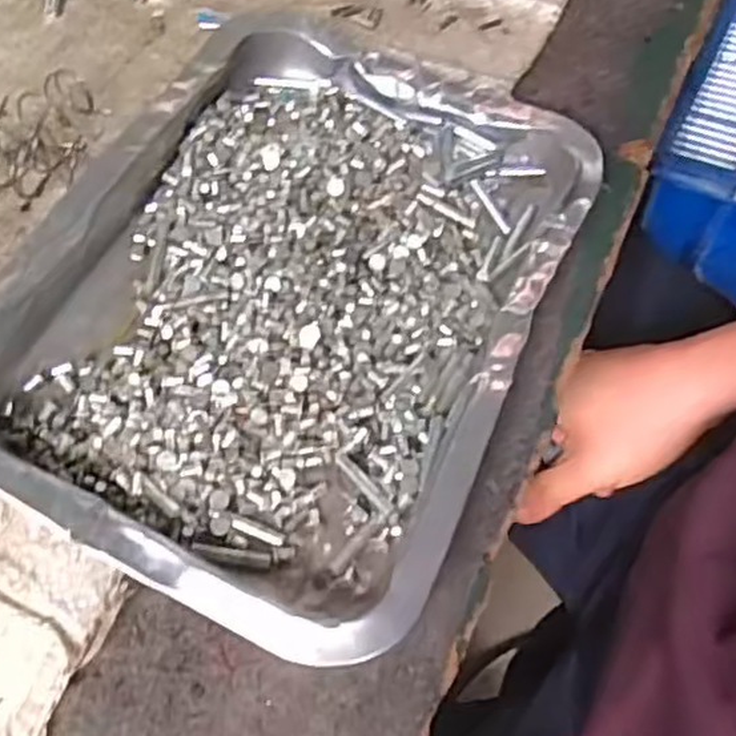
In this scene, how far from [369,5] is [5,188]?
0.703ft

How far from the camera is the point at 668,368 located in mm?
415

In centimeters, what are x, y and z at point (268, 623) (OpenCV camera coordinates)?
(-3.2, 7.6, 25.0)

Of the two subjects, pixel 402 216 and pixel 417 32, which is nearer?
pixel 402 216

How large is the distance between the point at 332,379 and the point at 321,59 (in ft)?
0.551

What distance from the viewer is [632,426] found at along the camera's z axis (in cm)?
41.8

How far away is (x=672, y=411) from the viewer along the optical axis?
412 mm

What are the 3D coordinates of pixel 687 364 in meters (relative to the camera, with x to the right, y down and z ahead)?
(0.149, -0.003, 0.413)

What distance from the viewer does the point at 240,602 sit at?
0.252 metres

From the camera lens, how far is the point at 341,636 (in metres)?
0.250

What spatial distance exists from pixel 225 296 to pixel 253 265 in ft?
0.058

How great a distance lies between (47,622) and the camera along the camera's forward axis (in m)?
0.265

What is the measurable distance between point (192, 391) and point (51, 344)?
6.0 cm

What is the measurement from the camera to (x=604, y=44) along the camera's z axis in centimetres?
43.8

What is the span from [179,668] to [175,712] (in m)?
0.013

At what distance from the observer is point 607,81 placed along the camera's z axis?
42.6cm

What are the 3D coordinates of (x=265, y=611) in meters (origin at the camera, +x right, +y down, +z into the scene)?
(-0.033, 0.073, 0.251)

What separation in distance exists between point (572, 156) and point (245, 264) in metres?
0.147

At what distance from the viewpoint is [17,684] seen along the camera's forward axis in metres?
0.256
